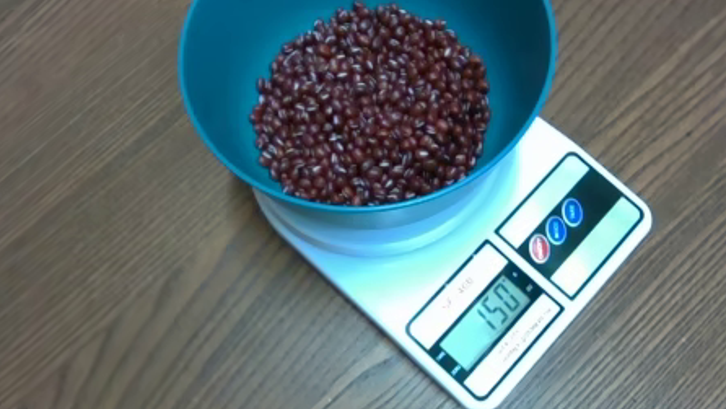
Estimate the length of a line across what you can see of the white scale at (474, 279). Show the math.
Actual size ≈ 15.0 cm
Edges: (363, 312), (539, 119)
Apparent size = √((539 - 363)² + (312 - 119)²) = 261 px
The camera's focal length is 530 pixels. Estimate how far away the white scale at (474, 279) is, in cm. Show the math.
Distance = focal length · actual size / apparent size = 530 · 15.0 / 261 = 30.5 cm
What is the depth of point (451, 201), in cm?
25.2
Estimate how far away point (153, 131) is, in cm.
34.5
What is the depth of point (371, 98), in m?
0.278
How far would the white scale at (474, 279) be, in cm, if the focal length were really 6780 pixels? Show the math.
Distance = focal length · actual size / apparent size = 6780 · 15.0 / 261 = 389.7 cm
